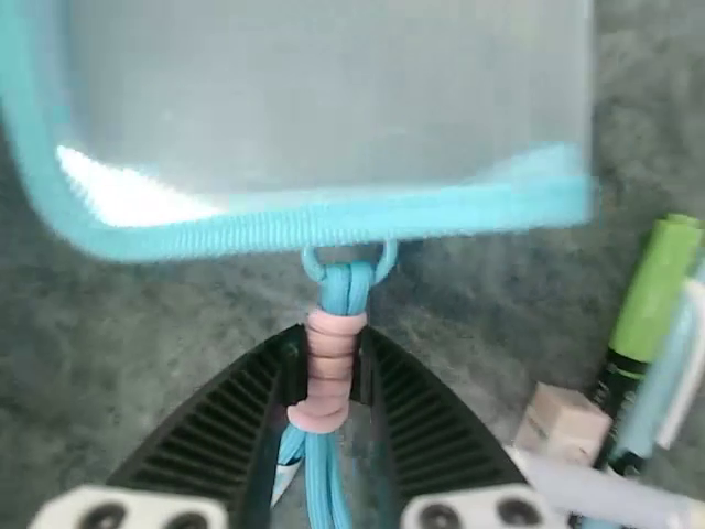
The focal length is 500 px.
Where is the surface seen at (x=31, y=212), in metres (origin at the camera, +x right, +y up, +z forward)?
(-0.090, 0.014, 0.136)

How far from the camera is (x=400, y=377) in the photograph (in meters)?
0.109

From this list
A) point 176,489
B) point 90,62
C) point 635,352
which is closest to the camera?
point 176,489

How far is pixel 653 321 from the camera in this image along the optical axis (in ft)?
0.446

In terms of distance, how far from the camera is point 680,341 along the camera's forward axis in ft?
0.450

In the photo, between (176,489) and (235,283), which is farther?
(235,283)

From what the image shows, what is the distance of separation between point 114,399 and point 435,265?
0.341 ft

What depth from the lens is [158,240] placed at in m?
0.116

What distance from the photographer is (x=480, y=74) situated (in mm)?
127

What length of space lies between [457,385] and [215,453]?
0.083m

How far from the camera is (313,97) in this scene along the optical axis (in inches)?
4.85

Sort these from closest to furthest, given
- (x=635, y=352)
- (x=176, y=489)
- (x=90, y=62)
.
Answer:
(x=176, y=489)
(x=90, y=62)
(x=635, y=352)

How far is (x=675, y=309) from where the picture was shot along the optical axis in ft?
0.447

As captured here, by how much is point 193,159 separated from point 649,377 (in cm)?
13.6

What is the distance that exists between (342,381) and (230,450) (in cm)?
4.0

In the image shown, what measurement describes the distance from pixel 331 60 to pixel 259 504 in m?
0.101

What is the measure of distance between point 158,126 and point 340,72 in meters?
0.047

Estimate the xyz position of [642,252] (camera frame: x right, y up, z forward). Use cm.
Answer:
(7.9, 0.3, 14.0)

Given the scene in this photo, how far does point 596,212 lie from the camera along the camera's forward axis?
0.137 m

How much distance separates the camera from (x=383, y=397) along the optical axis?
103 millimetres

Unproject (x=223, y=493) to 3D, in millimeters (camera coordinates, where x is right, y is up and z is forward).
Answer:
(-23, -37, 80)

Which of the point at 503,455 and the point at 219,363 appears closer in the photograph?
the point at 503,455

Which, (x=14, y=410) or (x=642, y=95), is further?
(x=14, y=410)
